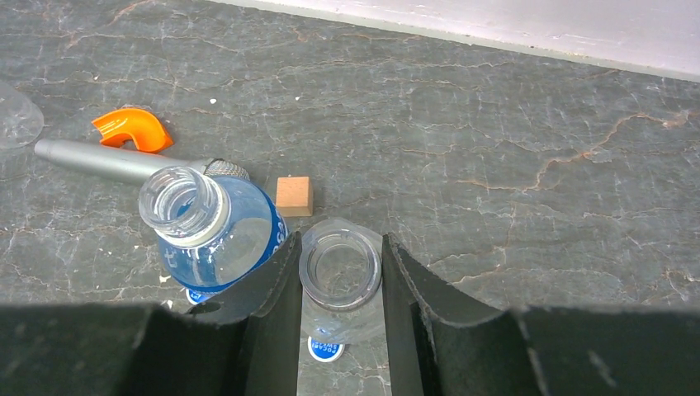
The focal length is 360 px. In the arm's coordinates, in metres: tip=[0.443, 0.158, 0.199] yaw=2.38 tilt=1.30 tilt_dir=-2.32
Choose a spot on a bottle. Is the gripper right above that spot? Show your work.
Bottle: at (212, 216)
Where the gripper would land: (344, 239)
Offset right in the picture ≈ -0.054 m
Offset up in the picture ≈ 0.008 m
Picture right, in the arm's axes = (cos(yaw), sin(yaw)) = (cos(2.38), sin(2.38)) = (-0.724, 0.690)
Picture up, in the arm's axes = (-sin(yaw), cos(yaw)) = (-0.690, -0.724)
Move = offset right × picture right + offset up × picture up = -0.054 × (-0.724, 0.690) + 0.008 × (-0.690, -0.724) = (0.034, -0.043) m
Target = tip + move = (0.443, 0.158) + (0.034, -0.043) = (0.477, 0.115) m
Distance to move = √(0.034² + (-0.043)²) = 0.055 m
Lined up (within 0.02 m)? 0.055 ≥ 0.02, so no
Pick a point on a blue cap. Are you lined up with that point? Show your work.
Blue cap: at (327, 352)
Where the gripper would land: (344, 239)
Offset right in the picture ≈ -0.023 m
Offset up in the picture ≈ -0.043 m
Picture right, in the arm's axes = (cos(yaw), sin(yaw)) = (cos(2.38), sin(2.38)) = (-0.724, 0.690)
Picture up, in the arm's axes = (-sin(yaw), cos(yaw)) = (-0.690, -0.724)
Move = offset right × picture right + offset up × picture up = -0.023 × (-0.724, 0.690) + (-0.043) × (-0.690, -0.724) = (0.046, 0.015) m
Target = tip + move = (0.443, 0.158) + (0.046, 0.015) = (0.489, 0.173) m
Distance to move = √(0.046² + 0.015²) = 0.048 m
Lined up (within 0.02 m)? 0.048 ≥ 0.02, so no
